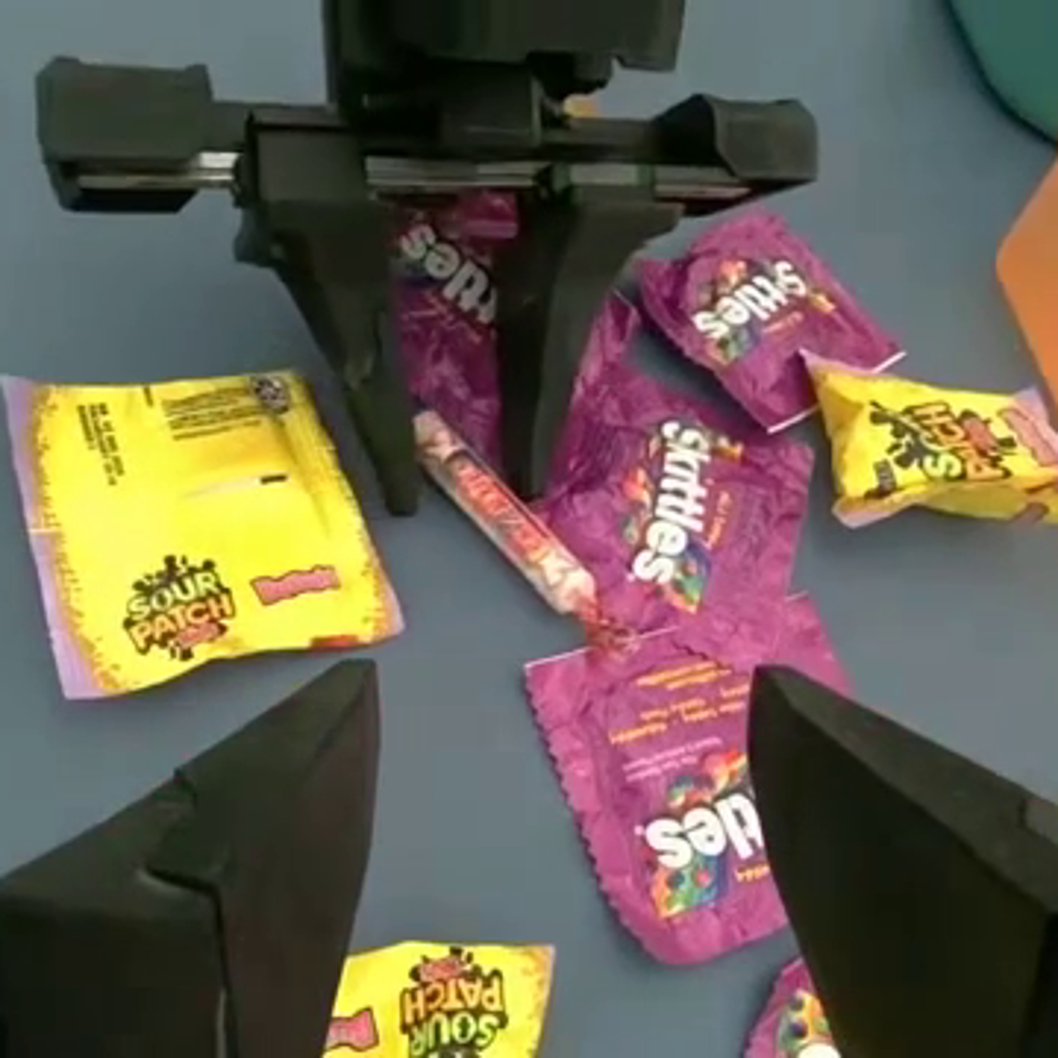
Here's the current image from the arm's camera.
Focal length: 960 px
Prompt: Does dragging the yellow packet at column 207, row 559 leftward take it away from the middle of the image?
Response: yes

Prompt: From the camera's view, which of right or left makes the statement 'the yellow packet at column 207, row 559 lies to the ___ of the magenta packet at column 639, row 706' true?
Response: left

